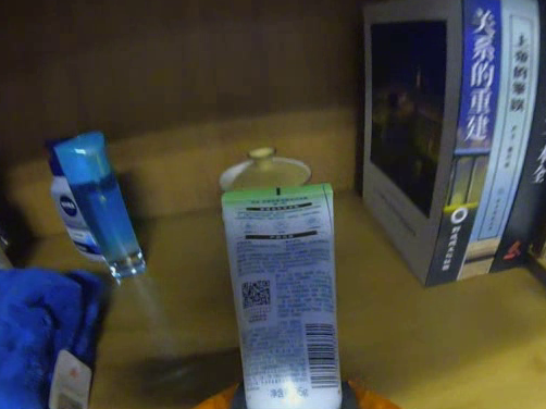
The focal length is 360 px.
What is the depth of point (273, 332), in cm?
12.0
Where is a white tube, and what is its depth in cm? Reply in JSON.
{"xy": [287, 309], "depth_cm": 12.1}
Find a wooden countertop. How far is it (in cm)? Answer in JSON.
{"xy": [460, 354], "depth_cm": 22.3}
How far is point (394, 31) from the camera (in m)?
0.232
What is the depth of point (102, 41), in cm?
25.9
